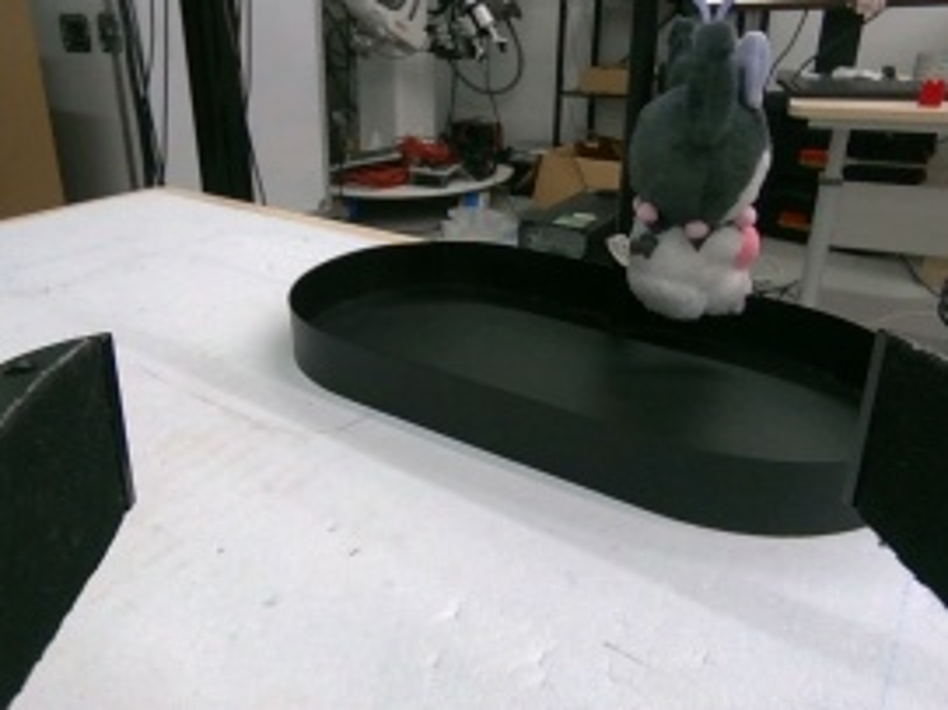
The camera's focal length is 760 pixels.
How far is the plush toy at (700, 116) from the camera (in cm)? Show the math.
Actual span ≈ 13.1 cm
Endpoints: (695, 317), (703, 6)
Span in the image = √((703 − 695)² + (317 − 6)²) = 311 px
Distance from the camera = focal length × actual span ÷ span in the image = 760 × 13.1 ÷ 311 = 32.0 cm
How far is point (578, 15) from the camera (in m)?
3.224
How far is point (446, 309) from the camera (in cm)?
43.8
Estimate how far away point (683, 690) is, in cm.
19.6
